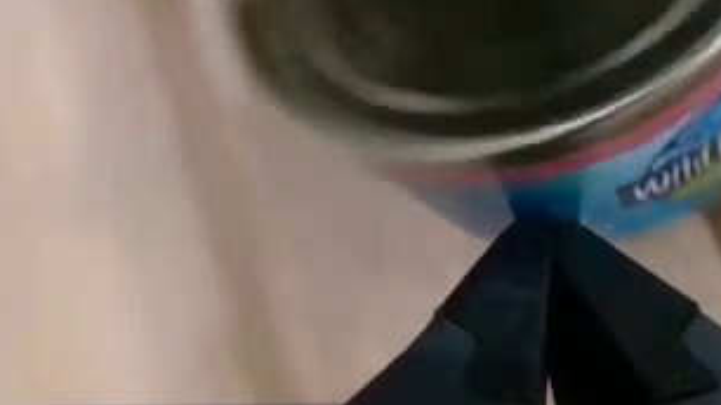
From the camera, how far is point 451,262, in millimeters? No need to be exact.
157
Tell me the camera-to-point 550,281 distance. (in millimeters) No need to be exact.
82
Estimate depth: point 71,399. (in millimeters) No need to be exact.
195
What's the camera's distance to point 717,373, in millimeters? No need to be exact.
60
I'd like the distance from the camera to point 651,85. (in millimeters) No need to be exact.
92
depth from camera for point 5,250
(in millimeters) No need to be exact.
209
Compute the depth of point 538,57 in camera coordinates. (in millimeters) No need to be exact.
99
